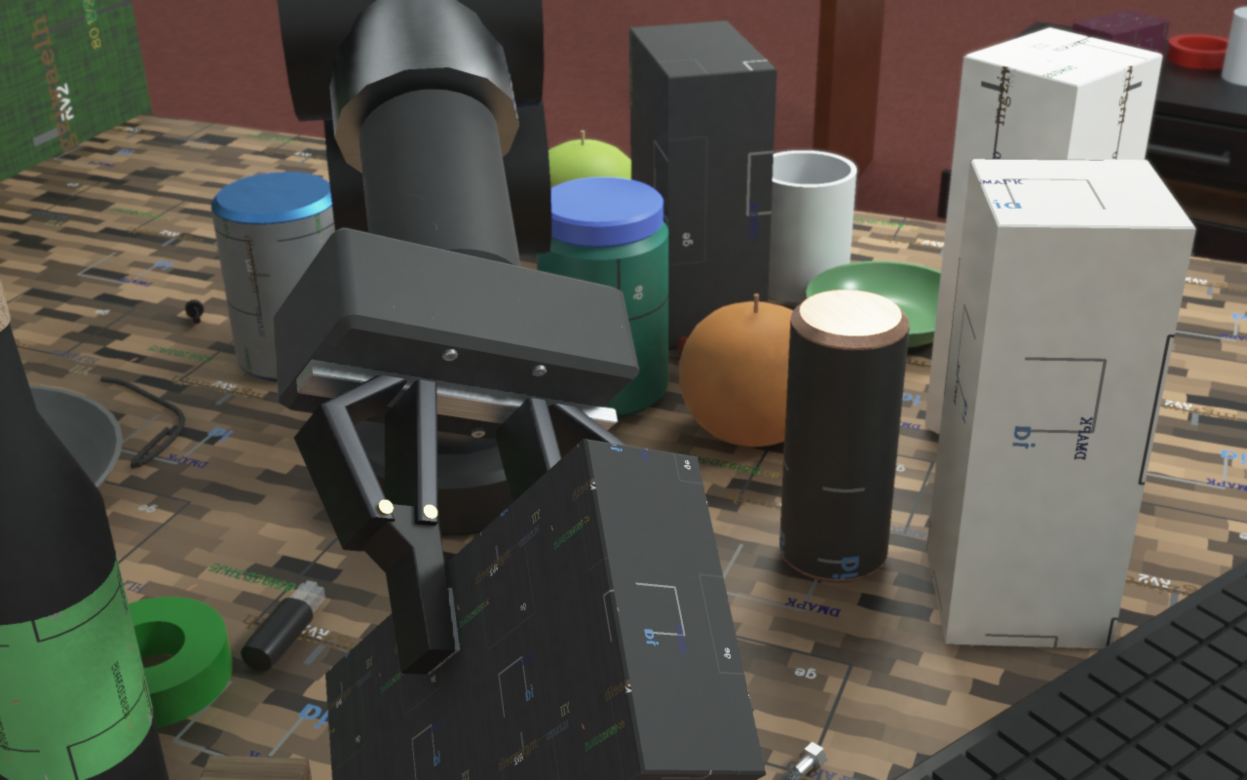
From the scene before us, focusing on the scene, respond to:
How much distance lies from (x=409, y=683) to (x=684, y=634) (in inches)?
4.71

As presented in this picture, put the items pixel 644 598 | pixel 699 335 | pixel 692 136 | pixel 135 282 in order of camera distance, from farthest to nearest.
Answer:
pixel 135 282 → pixel 692 136 → pixel 699 335 → pixel 644 598

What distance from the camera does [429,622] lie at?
16.66 inches

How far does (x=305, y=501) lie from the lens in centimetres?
75.2

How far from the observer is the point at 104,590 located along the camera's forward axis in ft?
1.66

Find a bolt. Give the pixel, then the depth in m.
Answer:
[194,310], 0.933 m

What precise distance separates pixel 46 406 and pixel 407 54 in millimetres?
389

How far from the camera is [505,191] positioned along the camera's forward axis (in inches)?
20.55

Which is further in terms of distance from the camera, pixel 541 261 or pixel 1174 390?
pixel 1174 390

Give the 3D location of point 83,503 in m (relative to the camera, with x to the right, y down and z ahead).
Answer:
(-0.187, 0.039, 0.492)

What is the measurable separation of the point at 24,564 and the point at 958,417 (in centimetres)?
37.9

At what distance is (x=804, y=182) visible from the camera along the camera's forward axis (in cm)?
97.3

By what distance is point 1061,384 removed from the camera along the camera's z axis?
0.57 meters

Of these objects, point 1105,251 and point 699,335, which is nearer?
point 1105,251

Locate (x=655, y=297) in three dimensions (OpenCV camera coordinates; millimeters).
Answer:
(18, -51, 792)

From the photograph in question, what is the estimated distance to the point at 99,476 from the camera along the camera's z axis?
73.7 cm

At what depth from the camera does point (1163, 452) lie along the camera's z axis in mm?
782

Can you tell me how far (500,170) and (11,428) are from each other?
0.626ft
